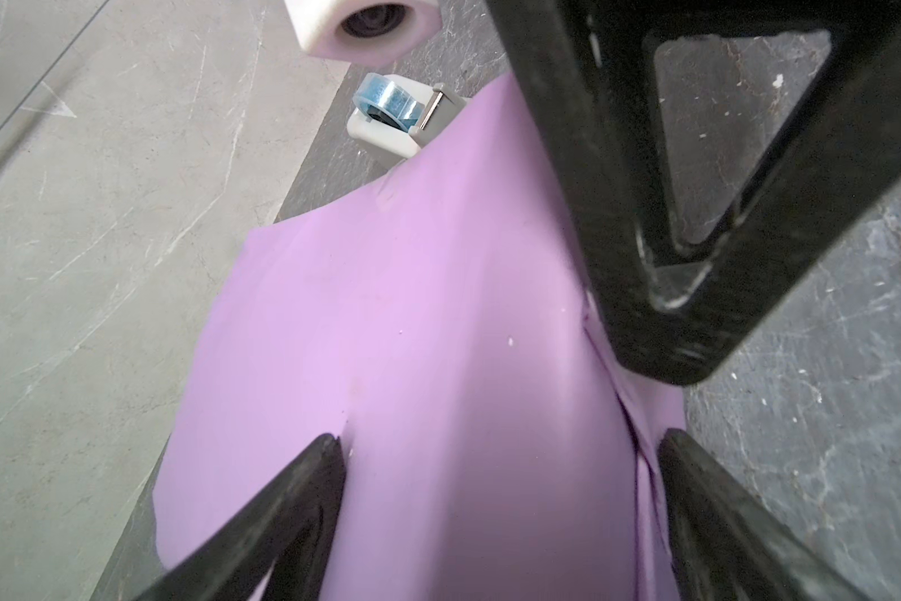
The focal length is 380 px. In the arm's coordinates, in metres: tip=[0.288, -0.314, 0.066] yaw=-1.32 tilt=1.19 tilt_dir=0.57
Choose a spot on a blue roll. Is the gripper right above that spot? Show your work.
Blue roll: at (399, 112)
Going straight down, the gripper lands at: (498, 464)
Offset right in the image ~ -0.088 m
Offset up in the image ~ 0.207 m
Image right, in the arm's axes = (cos(yaw), sin(yaw)) = (cos(-1.32), sin(-1.32)) = (0.248, -0.969)
Image up, in the arm's axes = (-sin(yaw), cos(yaw)) = (0.969, 0.248)
Move = offset right * image right + offset up * image up = -0.088 * (0.248, -0.969) + 0.207 * (0.969, 0.248) = (0.179, 0.137) m
Target = tip + move = (0.288, -0.314) + (0.179, 0.137) = (0.467, -0.177) m
Length of the move = sqrt(0.179**2 + 0.137**2) = 0.225 m
Lined up (within 0.02 m)? 0.225 >= 0.02, so no
